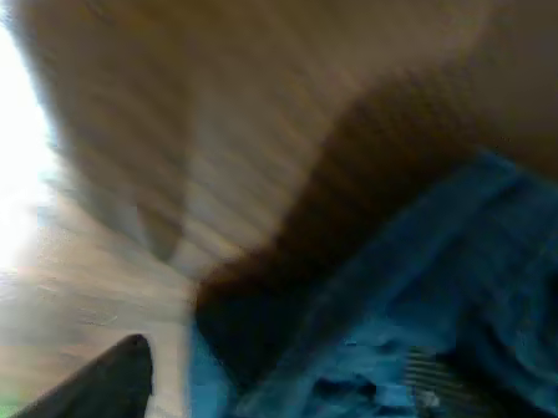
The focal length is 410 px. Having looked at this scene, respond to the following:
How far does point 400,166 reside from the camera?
0.104m

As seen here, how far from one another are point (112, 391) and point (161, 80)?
0.195 ft

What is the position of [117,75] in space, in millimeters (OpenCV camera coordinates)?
(-30, -25, 74)

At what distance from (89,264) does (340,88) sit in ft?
0.245

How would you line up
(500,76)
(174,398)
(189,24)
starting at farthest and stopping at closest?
(174,398) → (500,76) → (189,24)

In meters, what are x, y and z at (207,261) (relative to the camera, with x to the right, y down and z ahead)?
(-0.020, 0.015, 0.111)

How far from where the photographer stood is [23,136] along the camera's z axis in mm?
77

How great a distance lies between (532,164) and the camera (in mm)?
116

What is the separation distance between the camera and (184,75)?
0.077 meters

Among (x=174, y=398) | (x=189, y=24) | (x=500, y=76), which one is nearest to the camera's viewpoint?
(x=189, y=24)

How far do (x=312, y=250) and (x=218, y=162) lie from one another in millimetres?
42

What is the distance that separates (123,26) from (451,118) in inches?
2.96

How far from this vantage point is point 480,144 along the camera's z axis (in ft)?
0.348

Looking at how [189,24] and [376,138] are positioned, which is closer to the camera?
[189,24]

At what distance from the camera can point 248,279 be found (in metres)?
0.120

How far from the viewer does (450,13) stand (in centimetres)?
8.1

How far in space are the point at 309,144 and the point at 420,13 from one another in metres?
0.035

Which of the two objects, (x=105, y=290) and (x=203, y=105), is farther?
(x=105, y=290)

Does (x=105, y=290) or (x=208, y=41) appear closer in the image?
(x=208, y=41)

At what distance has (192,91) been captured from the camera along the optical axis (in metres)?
0.079

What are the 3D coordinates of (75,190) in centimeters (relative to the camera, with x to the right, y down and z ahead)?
(-4.4, -0.4, 8.7)

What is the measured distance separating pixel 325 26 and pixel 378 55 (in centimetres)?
1.4

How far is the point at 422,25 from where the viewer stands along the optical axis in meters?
0.081
